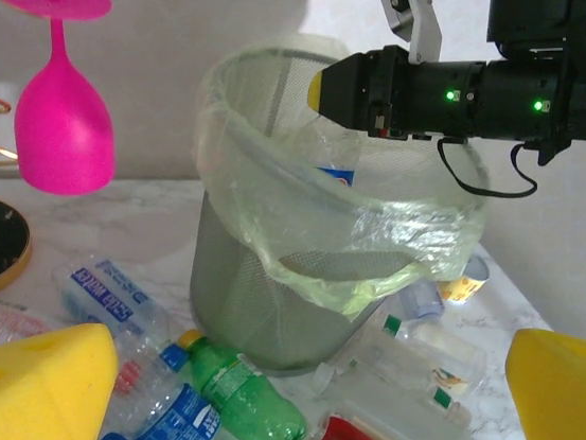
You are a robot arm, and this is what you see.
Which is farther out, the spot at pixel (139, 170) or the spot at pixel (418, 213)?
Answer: Probably the spot at pixel (139, 170).
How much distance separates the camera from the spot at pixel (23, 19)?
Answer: It's 18.0 in away.
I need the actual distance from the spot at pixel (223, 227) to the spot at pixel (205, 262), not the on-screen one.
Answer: Close to 2.8 in.
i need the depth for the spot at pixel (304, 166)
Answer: I'd say 10.6 in.
